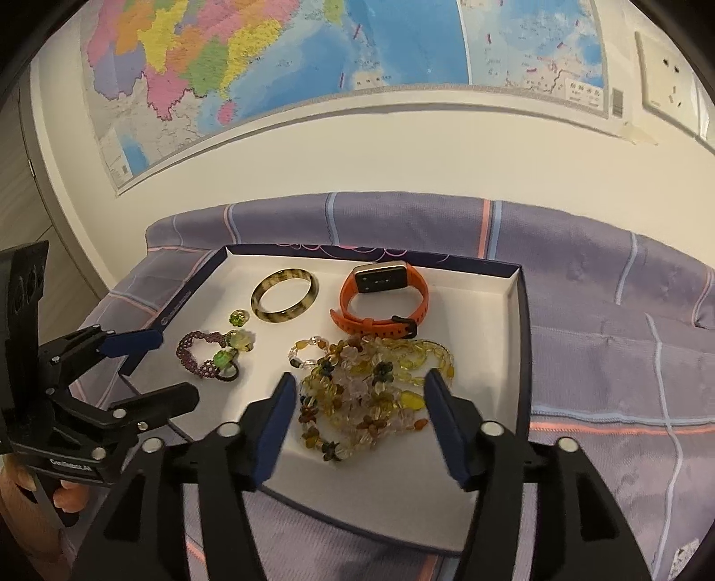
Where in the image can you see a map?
[312, 63]

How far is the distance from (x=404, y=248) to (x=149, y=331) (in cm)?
25.6

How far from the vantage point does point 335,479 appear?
0.13 meters

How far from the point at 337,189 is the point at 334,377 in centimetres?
22.0

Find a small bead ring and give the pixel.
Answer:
(308,353)

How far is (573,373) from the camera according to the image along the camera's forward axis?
0.14 m

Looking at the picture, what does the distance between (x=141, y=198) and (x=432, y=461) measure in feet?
2.27

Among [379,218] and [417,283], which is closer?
[417,283]

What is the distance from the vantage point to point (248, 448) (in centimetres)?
6.9

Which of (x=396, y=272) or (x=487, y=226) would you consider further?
(x=487, y=226)

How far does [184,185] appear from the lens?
363 millimetres

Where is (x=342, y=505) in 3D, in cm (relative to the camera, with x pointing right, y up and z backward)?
(-0.9, -10.4, -11.9)

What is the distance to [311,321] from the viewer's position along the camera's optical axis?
214 millimetres

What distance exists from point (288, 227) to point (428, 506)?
315 millimetres

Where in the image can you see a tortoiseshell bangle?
[283, 301]

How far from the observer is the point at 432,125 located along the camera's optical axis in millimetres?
203

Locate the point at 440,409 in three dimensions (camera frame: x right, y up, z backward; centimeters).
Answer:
(2.9, -3.6, -9.1)

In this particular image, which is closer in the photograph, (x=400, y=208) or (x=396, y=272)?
(x=396, y=272)

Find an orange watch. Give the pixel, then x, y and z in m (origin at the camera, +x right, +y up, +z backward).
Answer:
(382, 305), at (0.018, 0.004, -0.213)

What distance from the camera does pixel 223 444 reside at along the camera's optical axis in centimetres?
6.6

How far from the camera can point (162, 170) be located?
13.90 inches
